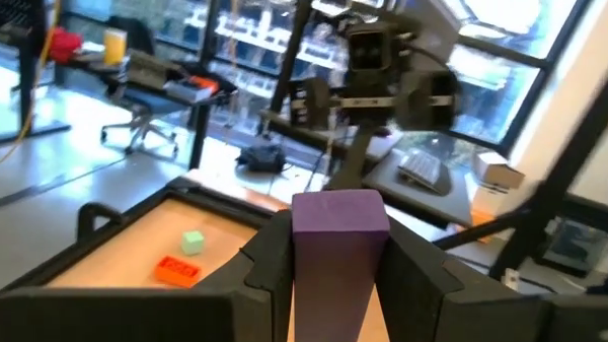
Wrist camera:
Of the surface at (248, 117) and the surface at (29, 163), the camera is farther from the surface at (248, 117).
Looking through the camera, the surface at (53, 197) is about 7 feet away.
In this image, the depth of the surface at (589, 19) is roughly 9 feet.
